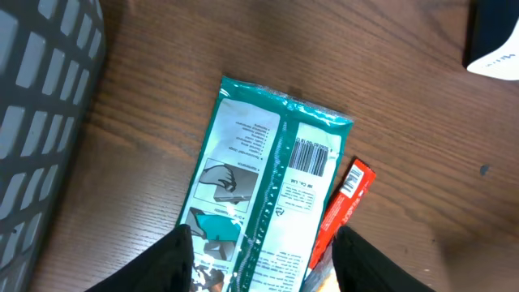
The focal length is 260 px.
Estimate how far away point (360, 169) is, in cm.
28.4
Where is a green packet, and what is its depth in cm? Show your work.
Pixel: (274, 141)
Opposite edges: (192, 177), (320, 218)
Span in pixels = sqrt((320 - 192)^2 + (218 - 177)^2) = 134 px
Physical span: about 13.0 cm
Distance from the camera = focal length * physical span / span in pixels = 260 * 13.0 / 134 = 25.2 cm
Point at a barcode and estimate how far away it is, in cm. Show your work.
Pixel: (309, 158)
Opposite edges: (292, 152), (325, 162)
Span in pixels = sqrt((325 - 292)^2 + (162 - 152)^2) = 34 px
Physical span: about 3.5 cm
Distance from the camera = focal length * physical span / span in pixels = 260 * 3.5 / 34 = 26.8 cm
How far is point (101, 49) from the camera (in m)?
0.213
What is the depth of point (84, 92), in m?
0.201
